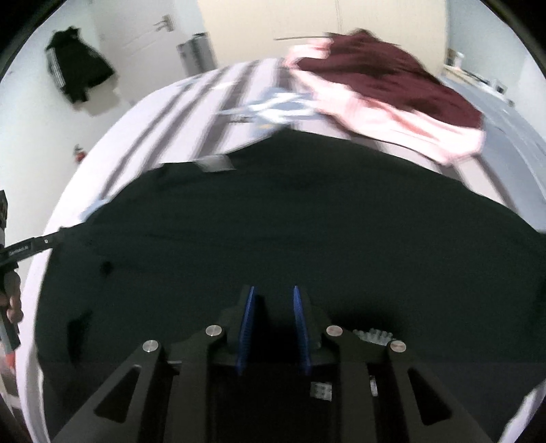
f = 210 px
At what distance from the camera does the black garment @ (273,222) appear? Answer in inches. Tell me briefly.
About 6.8 inches from the camera.
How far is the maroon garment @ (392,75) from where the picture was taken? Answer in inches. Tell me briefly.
Roughly 9.8 inches.
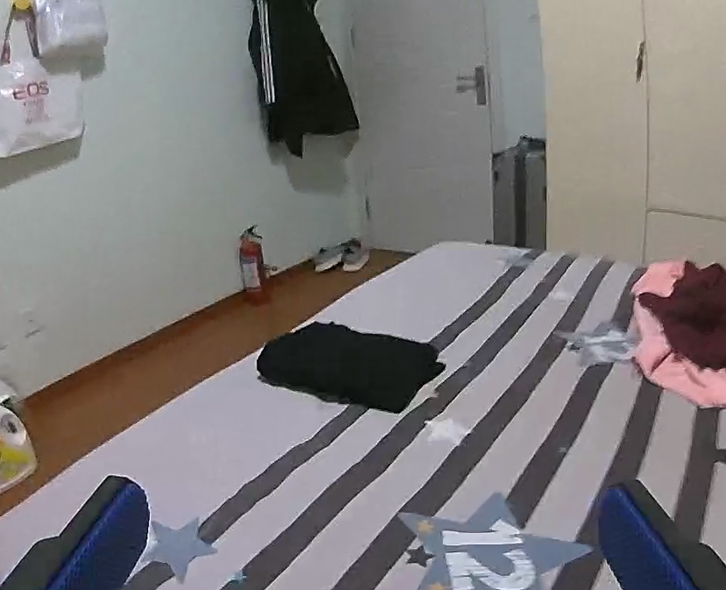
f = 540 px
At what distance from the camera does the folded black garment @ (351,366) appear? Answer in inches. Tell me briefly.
About 36.4 inches from the camera.
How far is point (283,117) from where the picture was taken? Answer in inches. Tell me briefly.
Roughly 103.9 inches.
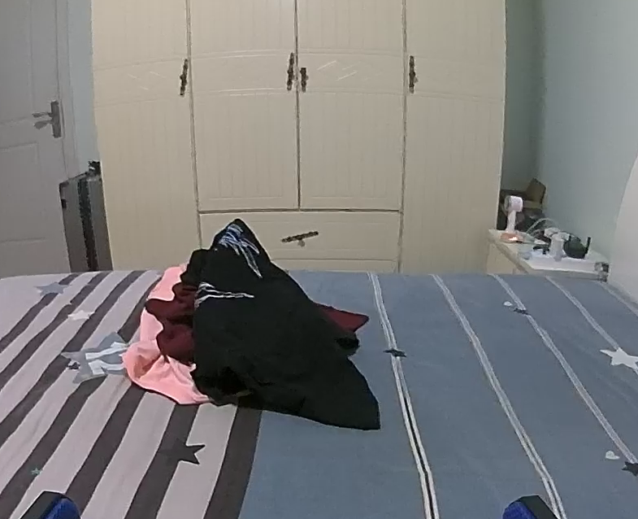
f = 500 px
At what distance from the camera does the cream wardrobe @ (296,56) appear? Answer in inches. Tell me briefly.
About 72.1 inches from the camera.
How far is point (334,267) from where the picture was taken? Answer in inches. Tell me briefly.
Roughly 81.1 inches.
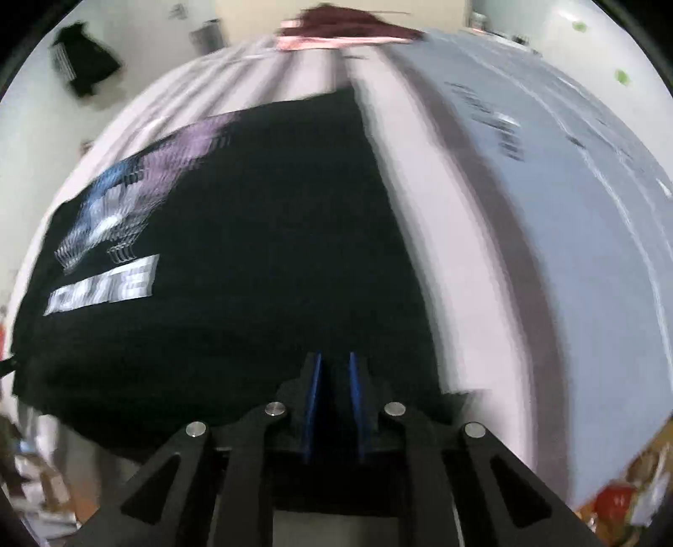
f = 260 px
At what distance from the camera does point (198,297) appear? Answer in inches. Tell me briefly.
About 6.0 inches from the camera.
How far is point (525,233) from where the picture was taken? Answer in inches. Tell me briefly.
Roughly 6.2 inches.
